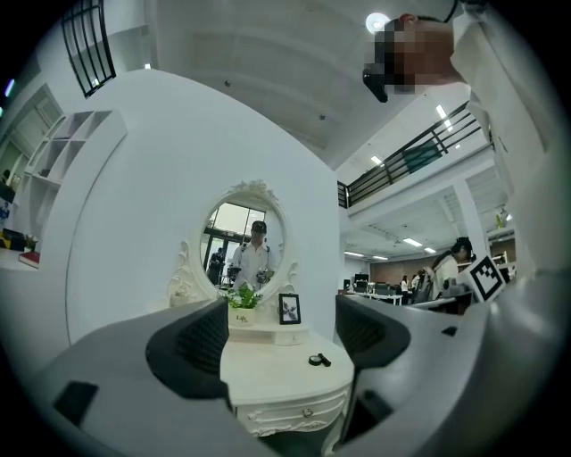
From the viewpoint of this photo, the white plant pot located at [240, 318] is 0.489 m away.
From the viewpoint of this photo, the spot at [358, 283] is 5.057 m away.
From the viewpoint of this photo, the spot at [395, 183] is 2.153 m away.
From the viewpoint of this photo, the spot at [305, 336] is 0.558 m away.
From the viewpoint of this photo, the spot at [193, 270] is 0.553 m away.
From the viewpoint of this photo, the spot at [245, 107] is 1.025 m away.
